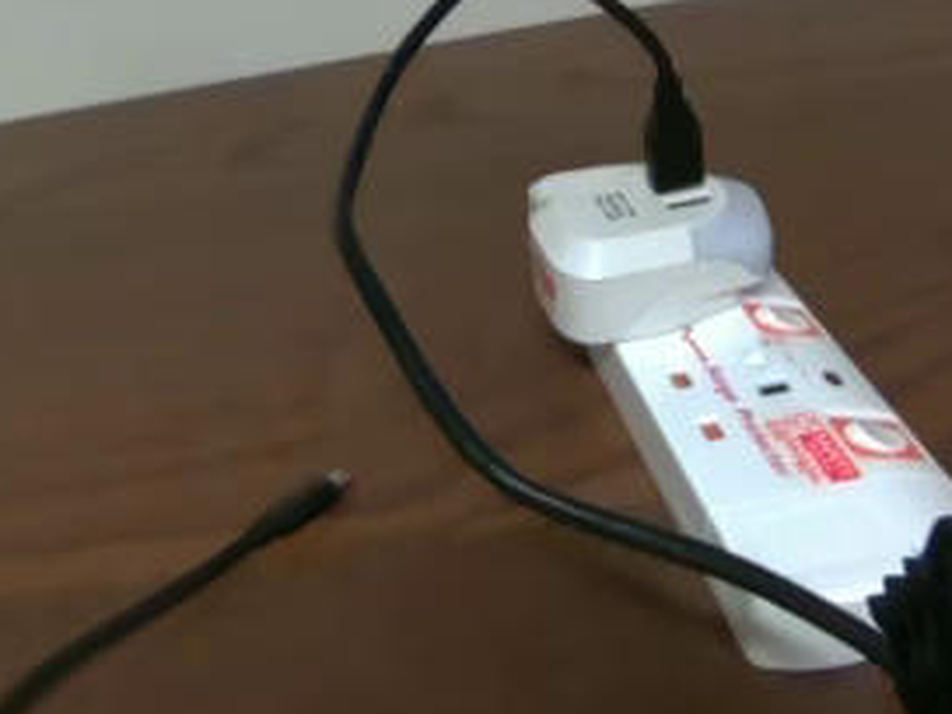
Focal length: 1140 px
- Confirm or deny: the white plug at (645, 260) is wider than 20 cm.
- Nope.
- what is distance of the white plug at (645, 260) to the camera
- About 33 cm.
